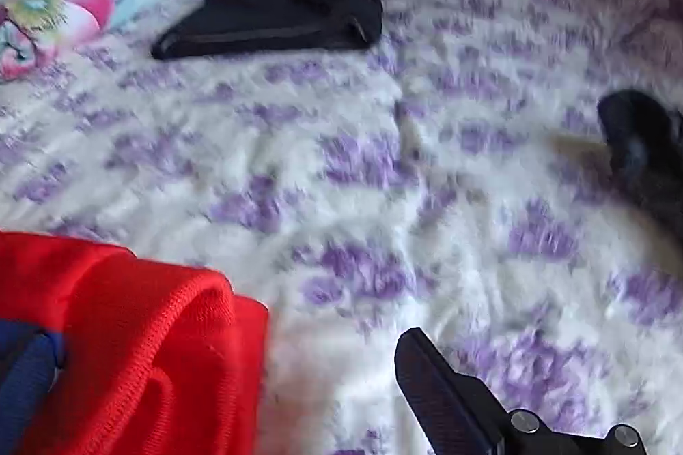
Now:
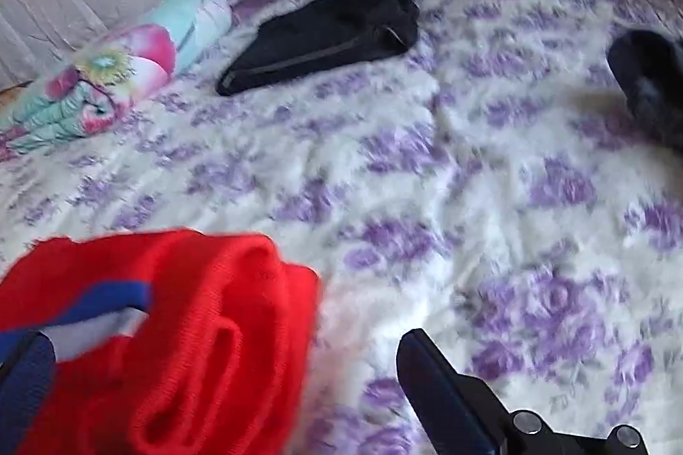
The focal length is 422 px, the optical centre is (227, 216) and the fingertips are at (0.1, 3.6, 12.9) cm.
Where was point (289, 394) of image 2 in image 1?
out of view
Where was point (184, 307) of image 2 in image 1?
[119, 361]
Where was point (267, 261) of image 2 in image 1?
[219, 305]
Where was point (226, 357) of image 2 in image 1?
[154, 415]
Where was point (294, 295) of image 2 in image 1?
[244, 343]
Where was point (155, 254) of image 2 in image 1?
[84, 269]
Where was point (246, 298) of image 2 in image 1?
[185, 346]
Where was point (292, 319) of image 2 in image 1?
[241, 373]
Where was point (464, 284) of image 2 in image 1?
[440, 336]
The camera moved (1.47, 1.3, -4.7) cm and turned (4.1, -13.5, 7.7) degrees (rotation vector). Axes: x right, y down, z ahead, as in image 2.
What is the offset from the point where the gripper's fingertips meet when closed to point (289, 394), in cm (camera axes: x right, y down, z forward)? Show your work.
In image 1: out of view, so can't triangulate
Depth by eye: about 14.6 cm
Right of the camera: about 2.3 cm
Down from the camera: about 6.6 cm
From the fingertips = (right, down, depth) - fingertips = (2.3, 6.6, 14.6) - (0.1, 3.6, 12.9) = (2.2, 3.0, 1.7) cm
If I closed now, would that point be between the fingertips? no
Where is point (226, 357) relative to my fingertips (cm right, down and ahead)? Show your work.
In image 1: (154, 415)
Lens distortion: too large to triangulate
Depth by eye: about 15.6 cm
Right of the camera: about -0.1 cm
Down from the camera: about 5.4 cm
From the fingertips = (right, down, depth) - fingertips = (-0.1, 5.4, 15.6) - (0.1, 3.6, 12.9) = (-0.2, 1.8, 2.7) cm
If I closed now, would that point be between the fingertips? no
